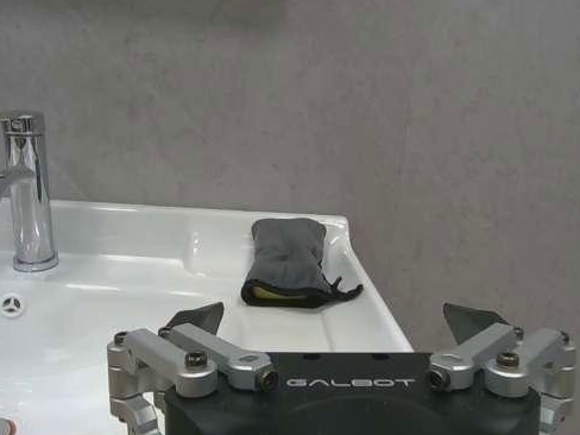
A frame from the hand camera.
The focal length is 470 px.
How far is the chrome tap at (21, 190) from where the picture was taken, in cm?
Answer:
The depth is 54.4 centimeters.
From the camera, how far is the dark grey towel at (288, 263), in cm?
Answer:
It's 52.9 centimeters away.
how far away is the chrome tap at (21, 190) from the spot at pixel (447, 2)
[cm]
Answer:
About 58.7 centimeters apart.
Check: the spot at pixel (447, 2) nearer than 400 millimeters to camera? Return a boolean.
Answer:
False
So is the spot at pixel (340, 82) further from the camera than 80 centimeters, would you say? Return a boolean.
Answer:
False
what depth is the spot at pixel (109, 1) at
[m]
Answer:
Around 0.575 meters.
